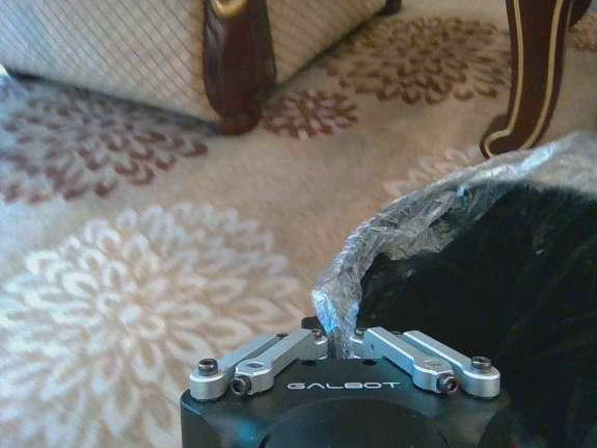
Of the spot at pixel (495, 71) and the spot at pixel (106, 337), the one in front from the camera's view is the spot at pixel (106, 337).
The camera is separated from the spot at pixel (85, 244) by 25.7 inches.
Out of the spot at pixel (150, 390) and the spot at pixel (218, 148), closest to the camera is the spot at pixel (150, 390).
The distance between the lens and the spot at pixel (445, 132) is 31.4 inches.
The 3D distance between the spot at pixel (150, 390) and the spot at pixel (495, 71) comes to 39.3 inches.
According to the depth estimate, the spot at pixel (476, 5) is 53.2 inches from the camera.
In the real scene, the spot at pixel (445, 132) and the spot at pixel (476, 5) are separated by 32.9 inches, point to point.
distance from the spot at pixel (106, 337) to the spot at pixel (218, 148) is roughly 17.2 inches
